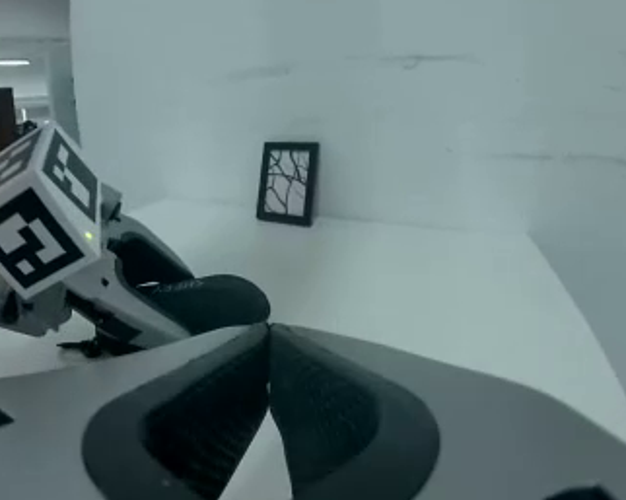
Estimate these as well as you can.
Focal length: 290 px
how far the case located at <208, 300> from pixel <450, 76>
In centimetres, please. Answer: 46.5 centimetres
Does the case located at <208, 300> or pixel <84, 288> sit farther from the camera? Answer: the case located at <208, 300>
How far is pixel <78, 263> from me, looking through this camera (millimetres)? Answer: 142 millimetres
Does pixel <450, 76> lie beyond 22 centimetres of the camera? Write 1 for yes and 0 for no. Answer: 1
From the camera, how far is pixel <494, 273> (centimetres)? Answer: 38.4 centimetres
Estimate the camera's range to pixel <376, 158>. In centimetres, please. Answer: 49.3 centimetres
